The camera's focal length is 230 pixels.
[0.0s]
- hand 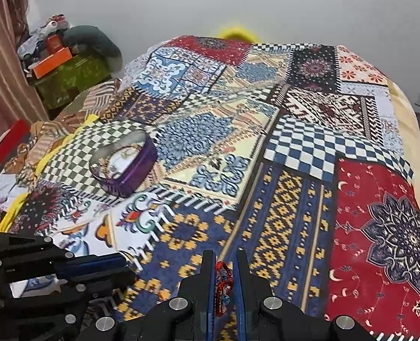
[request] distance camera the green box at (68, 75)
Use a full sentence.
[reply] In camera coordinates, the green box at (68, 75) has a depth of 1.300 m.
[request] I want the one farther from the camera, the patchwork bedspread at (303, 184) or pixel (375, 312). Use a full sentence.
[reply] In terms of distance to the camera, between the patchwork bedspread at (303, 184) and pixel (375, 312) the larger belongs to the patchwork bedspread at (303, 184).
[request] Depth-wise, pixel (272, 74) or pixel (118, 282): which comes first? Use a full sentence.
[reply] Between pixel (272, 74) and pixel (118, 282), the one closer to the camera is pixel (118, 282).
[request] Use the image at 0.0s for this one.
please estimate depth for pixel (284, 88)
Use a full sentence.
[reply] The image puts pixel (284, 88) at a depth of 0.437 m.
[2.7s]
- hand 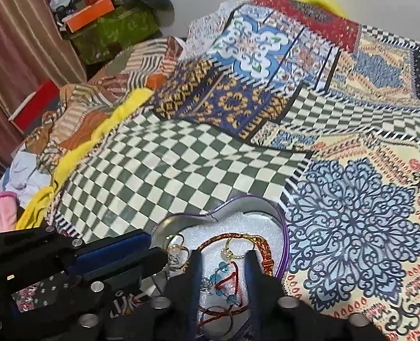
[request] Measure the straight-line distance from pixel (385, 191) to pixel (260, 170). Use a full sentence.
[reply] The distance of pixel (385, 191) from pixel (260, 170) is about 0.117 m.
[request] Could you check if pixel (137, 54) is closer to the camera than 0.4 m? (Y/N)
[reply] N
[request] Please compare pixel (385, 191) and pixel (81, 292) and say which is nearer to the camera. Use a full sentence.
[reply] When pixel (385, 191) and pixel (81, 292) are compared by distance to the camera, the closer is pixel (81, 292).
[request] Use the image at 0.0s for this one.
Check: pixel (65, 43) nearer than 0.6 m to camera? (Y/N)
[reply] N
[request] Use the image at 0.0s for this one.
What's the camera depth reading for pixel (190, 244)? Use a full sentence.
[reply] Pixel (190, 244) appears at a camera distance of 0.188 m.
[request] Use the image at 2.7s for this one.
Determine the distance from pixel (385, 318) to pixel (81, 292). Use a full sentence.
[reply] The segment joining pixel (385, 318) and pixel (81, 292) has a length of 0.177 m.
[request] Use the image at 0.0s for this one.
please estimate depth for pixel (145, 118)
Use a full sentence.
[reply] Pixel (145, 118) appears at a camera distance of 0.472 m.
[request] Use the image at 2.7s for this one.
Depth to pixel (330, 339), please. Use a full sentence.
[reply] From where the picture was taken, pixel (330, 339) is about 0.055 m away.
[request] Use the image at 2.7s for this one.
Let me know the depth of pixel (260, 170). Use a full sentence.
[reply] The camera sees pixel (260, 170) at a depth of 0.209 m.
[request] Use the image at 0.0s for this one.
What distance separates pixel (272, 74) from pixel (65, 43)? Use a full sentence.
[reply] Going straight from pixel (272, 74) to pixel (65, 43) covers 1.424 m.
